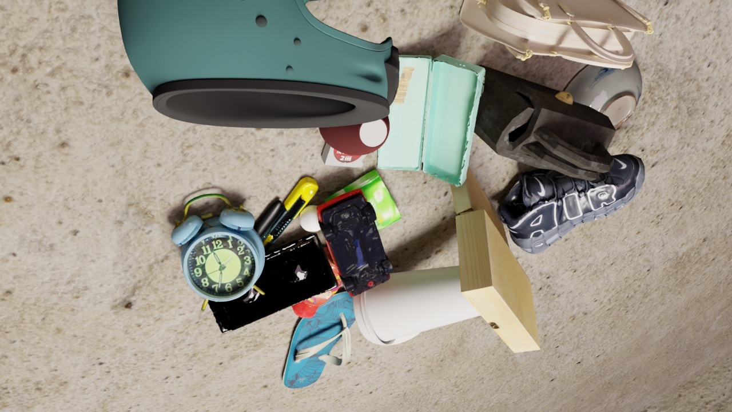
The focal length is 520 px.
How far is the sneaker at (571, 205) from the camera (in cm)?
88.5
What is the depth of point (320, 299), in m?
0.863
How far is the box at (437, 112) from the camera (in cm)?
72.1
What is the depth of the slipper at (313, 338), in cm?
101.1
